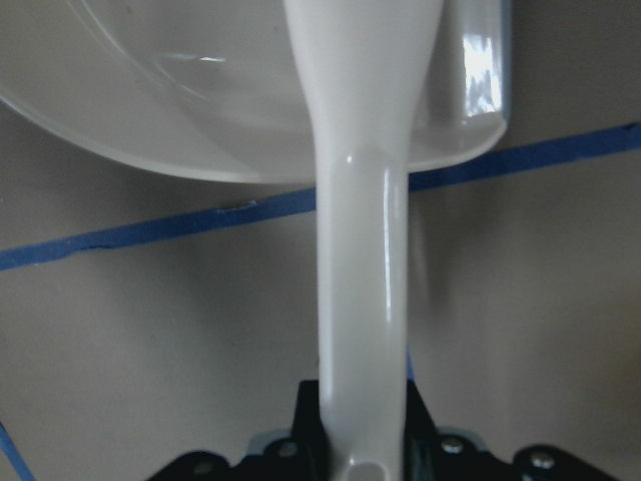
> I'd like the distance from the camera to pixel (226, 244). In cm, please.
20.7 cm
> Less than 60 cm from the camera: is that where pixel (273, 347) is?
Yes
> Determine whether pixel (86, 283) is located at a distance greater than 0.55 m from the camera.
No
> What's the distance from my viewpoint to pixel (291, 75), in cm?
17.3 cm
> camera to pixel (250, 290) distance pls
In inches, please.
8.4 in
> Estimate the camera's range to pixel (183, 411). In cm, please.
24.7 cm
